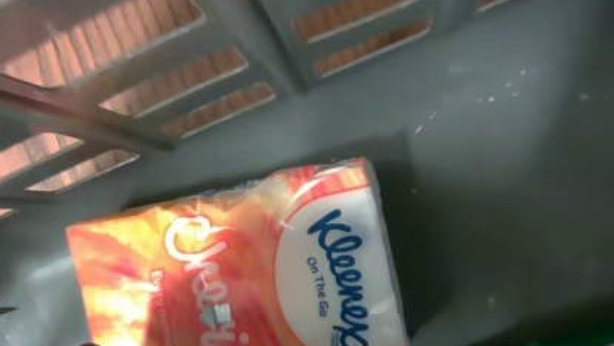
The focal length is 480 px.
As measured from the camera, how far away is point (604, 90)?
0.401ft

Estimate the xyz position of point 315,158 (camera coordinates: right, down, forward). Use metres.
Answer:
(0.002, -0.004, 0.129)

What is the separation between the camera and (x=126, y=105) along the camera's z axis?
8.5 centimetres

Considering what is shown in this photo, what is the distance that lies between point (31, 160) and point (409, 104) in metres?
0.089

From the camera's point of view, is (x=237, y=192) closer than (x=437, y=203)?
Yes

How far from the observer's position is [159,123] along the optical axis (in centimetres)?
10.0

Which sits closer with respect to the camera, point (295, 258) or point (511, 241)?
point (295, 258)

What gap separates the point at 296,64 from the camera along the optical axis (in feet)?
0.320

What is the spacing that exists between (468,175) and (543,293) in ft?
0.120

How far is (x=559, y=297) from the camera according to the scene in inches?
4.91

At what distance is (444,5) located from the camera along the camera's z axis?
0.098 metres

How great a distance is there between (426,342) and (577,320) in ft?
0.127

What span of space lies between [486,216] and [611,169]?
3.2 centimetres

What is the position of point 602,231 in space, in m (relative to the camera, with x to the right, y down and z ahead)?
(0.075, 0.015, 0.123)

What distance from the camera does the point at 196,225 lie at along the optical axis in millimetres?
105

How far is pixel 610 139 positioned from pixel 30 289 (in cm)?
16.5

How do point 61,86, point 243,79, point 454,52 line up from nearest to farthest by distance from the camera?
point 61,86, point 243,79, point 454,52

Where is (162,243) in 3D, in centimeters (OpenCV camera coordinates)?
(-3.3, 1.6, 10.6)

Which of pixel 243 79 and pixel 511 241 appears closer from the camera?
pixel 243 79

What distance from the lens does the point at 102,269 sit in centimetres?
10.7

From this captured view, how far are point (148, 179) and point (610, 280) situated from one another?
12.2cm

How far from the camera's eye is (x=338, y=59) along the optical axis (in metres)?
0.106

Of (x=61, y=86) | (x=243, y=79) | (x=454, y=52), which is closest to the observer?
(x=61, y=86)
